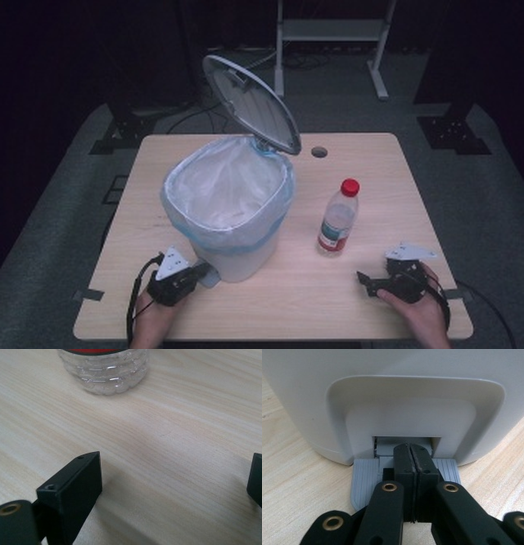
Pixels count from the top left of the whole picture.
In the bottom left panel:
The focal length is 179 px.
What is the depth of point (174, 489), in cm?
10.2
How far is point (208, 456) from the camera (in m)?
0.11
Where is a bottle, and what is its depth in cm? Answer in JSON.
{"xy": [104, 369], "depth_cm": 11.2}
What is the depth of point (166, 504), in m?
0.10
